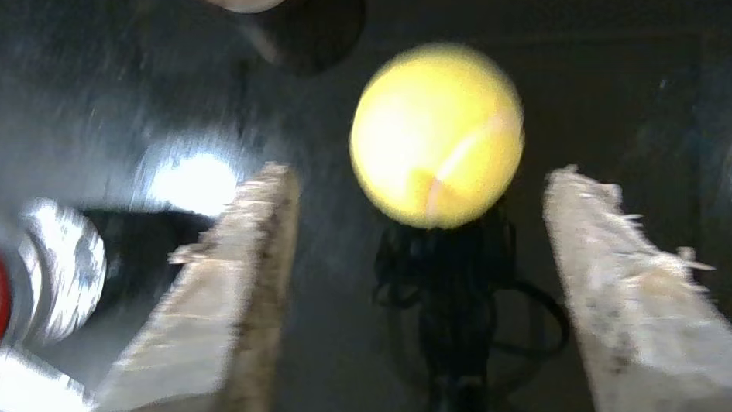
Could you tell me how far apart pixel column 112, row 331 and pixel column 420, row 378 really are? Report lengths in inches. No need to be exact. approximately 6 in
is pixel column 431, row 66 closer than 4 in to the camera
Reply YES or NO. NO
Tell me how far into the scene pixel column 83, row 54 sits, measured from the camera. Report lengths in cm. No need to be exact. approximately 26 cm
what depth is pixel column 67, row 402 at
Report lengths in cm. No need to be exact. approximately 26 cm
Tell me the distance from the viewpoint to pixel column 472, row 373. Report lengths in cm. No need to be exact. approximately 23 cm
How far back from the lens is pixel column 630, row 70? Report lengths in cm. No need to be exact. approximately 21 cm
